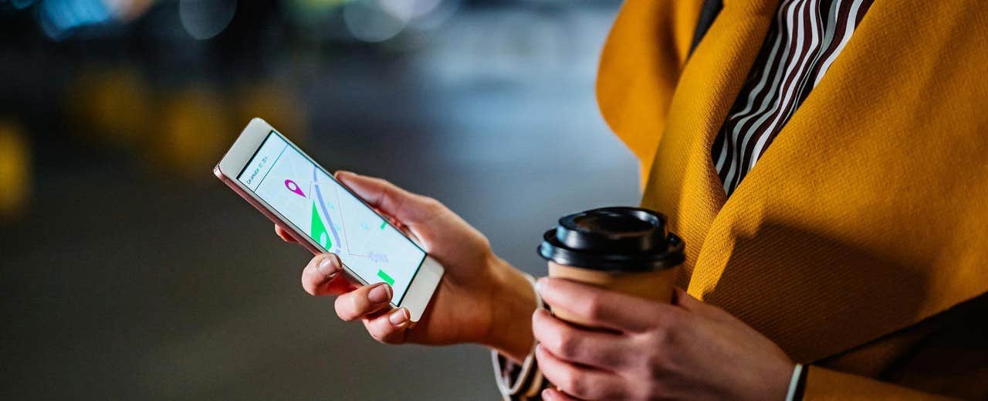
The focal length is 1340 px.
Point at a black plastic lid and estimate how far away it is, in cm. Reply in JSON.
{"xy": [614, 241], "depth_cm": 83.7}
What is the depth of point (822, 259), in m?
0.926
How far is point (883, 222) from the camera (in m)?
0.904
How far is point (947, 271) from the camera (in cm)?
89.2
